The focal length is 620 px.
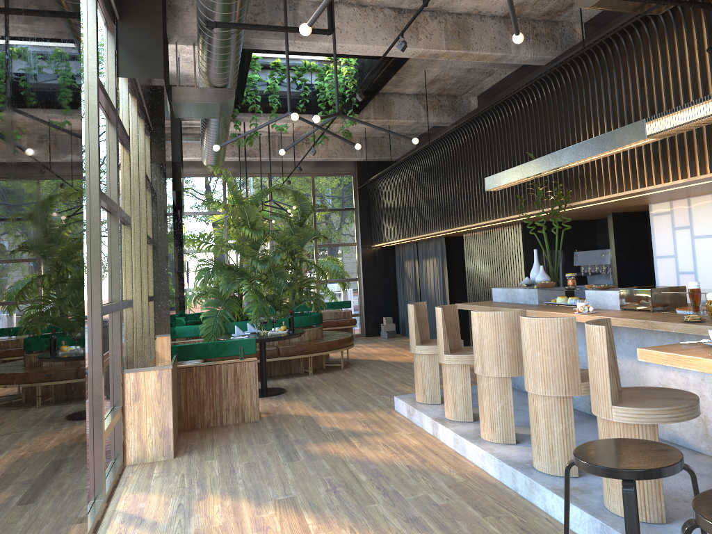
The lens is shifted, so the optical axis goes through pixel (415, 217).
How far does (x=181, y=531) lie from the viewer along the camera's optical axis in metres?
3.67

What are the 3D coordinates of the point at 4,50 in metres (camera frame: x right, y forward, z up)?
(-0.67, 1.01, 0.27)

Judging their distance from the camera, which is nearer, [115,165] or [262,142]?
[115,165]

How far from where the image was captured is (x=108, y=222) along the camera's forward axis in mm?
5064

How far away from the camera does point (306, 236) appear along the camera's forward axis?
1017 centimetres

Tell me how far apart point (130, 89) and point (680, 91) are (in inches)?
184

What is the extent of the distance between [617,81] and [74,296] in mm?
5237

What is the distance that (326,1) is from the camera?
280cm

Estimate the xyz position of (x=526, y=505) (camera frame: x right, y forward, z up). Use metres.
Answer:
(0.68, 3.75, -1.75)

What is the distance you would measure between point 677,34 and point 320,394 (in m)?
5.56

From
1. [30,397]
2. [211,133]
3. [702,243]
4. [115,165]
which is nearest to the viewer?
[30,397]

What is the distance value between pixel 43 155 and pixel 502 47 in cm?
673

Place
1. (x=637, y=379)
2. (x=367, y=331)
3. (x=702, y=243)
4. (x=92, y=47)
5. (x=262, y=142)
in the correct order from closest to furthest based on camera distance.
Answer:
(x=92, y=47), (x=637, y=379), (x=702, y=243), (x=262, y=142), (x=367, y=331)

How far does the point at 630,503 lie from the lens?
7.17 ft

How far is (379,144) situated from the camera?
13.8 metres

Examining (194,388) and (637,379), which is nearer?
(637,379)

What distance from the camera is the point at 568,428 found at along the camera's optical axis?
3784mm

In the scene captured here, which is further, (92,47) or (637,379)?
(637,379)

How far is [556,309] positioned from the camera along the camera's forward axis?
526 centimetres

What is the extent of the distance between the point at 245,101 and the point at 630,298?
253 inches

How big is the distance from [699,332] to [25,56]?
350 cm

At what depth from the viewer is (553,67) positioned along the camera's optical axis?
6.47 meters

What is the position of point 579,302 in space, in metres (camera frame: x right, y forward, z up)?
(1.43, 5.37, -0.73)
